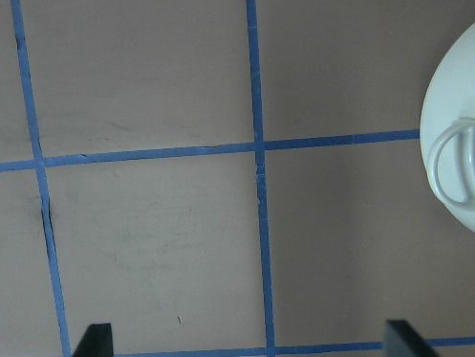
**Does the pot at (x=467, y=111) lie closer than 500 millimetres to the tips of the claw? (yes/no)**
yes

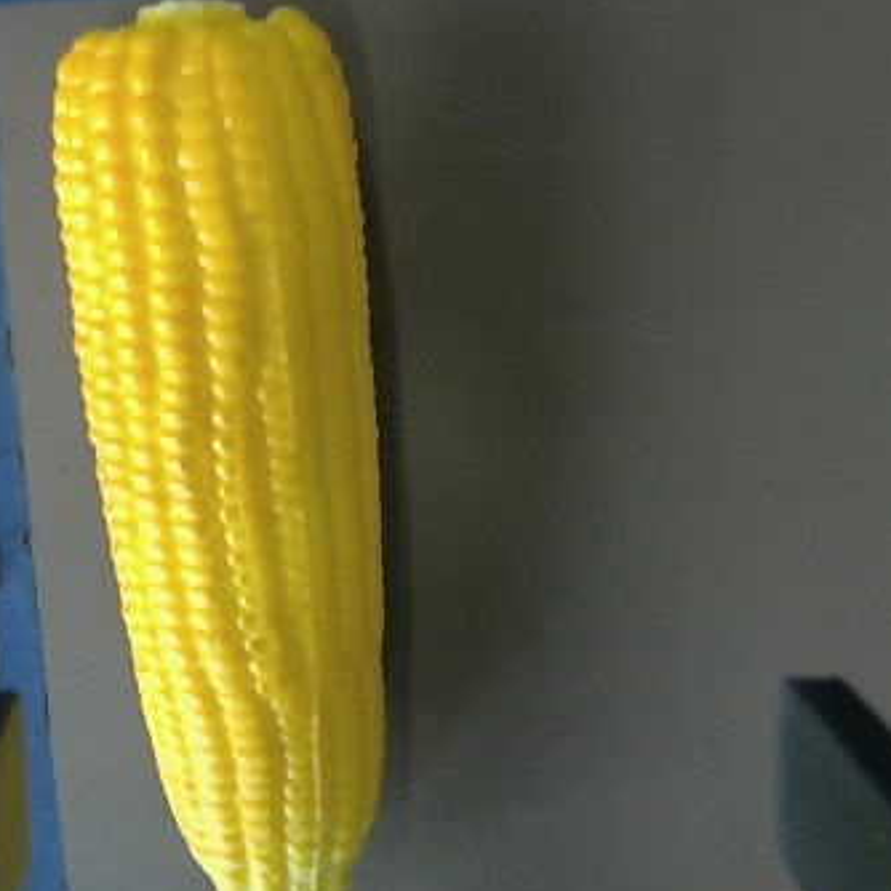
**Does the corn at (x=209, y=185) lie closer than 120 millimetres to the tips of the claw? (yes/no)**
yes

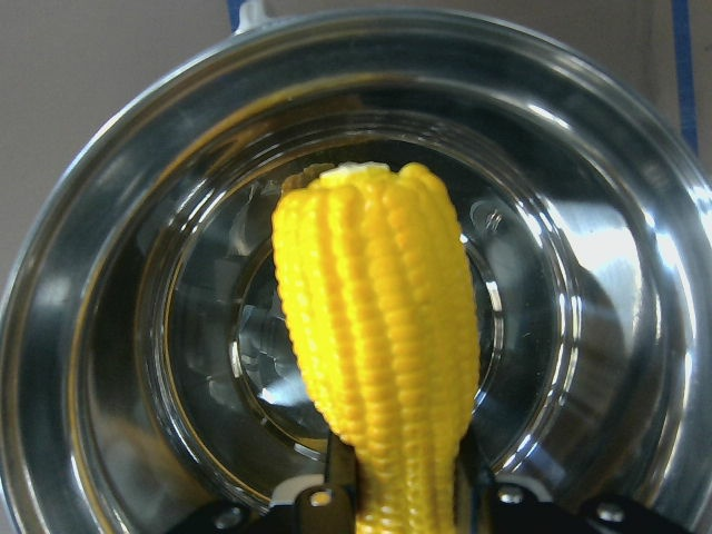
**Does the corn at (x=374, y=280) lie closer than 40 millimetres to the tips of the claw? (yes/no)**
no

